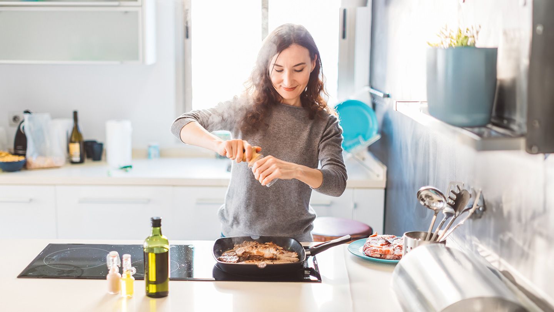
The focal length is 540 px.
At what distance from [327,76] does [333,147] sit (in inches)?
69.3

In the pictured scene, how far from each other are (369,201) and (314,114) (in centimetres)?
111

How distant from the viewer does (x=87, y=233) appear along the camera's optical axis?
9.68ft

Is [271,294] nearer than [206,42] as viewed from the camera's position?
Yes

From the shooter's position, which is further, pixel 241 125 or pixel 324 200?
pixel 324 200

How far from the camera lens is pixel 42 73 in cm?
348

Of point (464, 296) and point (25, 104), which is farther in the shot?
point (25, 104)

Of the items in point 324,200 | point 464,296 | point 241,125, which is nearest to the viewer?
point 464,296

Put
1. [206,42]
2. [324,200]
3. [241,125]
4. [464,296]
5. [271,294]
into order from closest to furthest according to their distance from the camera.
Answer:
[464,296], [271,294], [241,125], [324,200], [206,42]

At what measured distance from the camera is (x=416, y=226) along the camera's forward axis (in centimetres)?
218

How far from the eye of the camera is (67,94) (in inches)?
138

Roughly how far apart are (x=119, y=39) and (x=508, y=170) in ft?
8.26

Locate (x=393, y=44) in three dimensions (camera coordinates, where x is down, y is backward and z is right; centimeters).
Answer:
(-56, -271, 59)

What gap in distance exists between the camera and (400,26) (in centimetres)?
254

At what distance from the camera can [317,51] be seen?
1.92 meters

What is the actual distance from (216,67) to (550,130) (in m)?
2.73

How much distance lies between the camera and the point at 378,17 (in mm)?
3188

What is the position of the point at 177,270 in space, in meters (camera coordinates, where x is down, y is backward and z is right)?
(0.33, -1.57, -0.29)

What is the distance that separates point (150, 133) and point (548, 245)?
9.35ft

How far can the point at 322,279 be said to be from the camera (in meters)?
1.55

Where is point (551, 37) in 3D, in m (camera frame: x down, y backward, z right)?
(-0.21, -0.97, 0.49)

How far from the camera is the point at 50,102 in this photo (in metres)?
3.51

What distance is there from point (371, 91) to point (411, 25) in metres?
0.82
